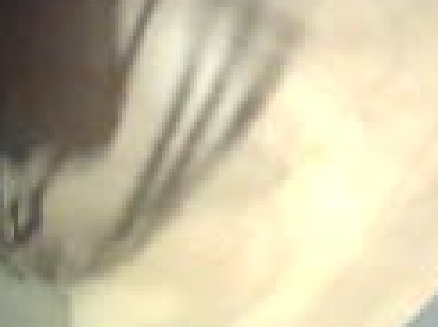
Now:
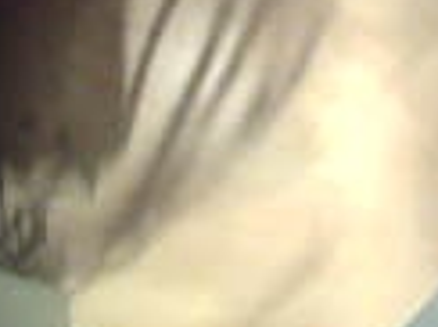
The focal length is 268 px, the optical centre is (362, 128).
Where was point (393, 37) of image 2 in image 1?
out of view
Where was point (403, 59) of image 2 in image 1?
out of view
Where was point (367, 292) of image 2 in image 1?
out of view
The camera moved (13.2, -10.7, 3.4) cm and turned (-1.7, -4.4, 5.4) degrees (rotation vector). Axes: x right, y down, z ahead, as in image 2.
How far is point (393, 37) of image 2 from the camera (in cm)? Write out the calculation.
In image 1: out of view, so can't triangulate
Depth ≈ 9.1 cm
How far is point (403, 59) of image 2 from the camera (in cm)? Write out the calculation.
In image 1: out of view, so can't triangulate
Depth ≈ 9.7 cm
